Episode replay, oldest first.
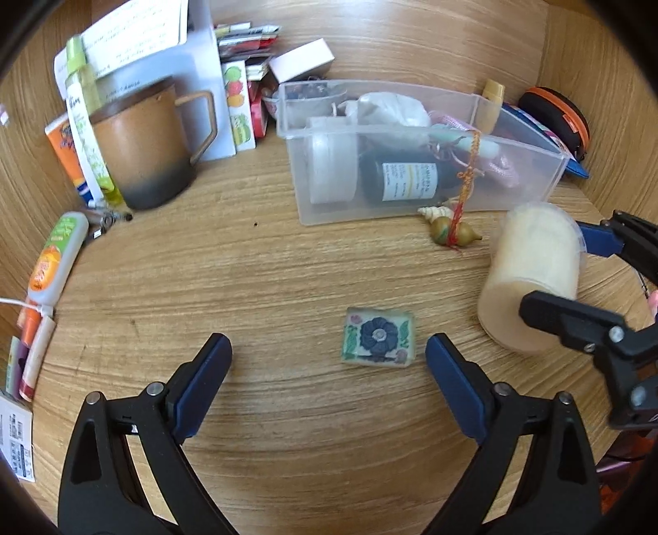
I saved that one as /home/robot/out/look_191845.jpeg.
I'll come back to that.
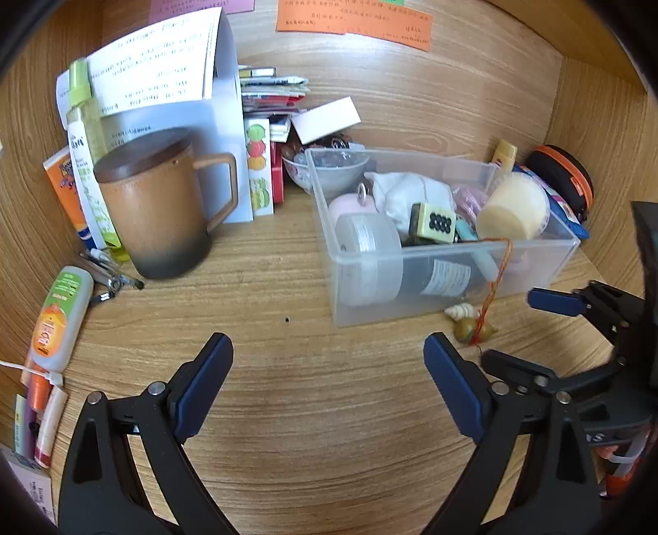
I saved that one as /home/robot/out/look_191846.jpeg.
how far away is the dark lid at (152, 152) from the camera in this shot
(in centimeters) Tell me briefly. Roughly 12.6 centimetres from the viewpoint.
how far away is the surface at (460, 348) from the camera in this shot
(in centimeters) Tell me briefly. 16.7 centimetres, roughly.
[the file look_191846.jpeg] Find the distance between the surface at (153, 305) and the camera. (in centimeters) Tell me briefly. Depth: 17.4 centimetres.
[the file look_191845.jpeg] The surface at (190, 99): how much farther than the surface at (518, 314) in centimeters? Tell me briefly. 7.0 centimetres more distance.
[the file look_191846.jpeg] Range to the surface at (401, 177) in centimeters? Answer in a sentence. I'd estimate 21.5 centimetres.
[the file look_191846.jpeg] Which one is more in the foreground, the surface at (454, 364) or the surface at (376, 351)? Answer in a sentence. It looks like the surface at (454, 364) is nearer.
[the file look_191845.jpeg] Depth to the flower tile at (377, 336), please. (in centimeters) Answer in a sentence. It's about 11.4 centimetres away.
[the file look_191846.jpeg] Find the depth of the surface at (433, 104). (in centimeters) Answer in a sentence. I'd say 30.1 centimetres.
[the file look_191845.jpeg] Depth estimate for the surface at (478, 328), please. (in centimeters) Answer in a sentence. I'd estimate 12.6 centimetres.
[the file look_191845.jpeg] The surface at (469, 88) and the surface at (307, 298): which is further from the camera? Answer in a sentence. The surface at (469, 88) lies farther out.
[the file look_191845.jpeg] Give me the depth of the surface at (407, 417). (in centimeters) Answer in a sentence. The depth is 9.9 centimetres.
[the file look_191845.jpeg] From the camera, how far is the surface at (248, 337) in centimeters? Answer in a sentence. I'd estimate 12.6 centimetres.
